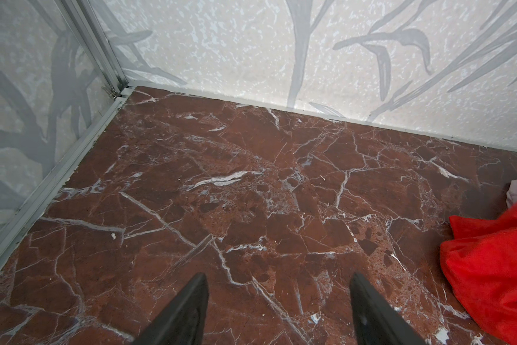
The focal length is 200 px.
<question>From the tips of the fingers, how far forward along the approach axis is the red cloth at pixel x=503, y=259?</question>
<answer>~4.8in</answer>
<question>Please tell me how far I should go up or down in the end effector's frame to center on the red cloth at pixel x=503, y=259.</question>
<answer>down by 5.0in</answer>
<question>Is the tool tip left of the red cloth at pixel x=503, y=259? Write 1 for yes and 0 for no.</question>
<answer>1</answer>
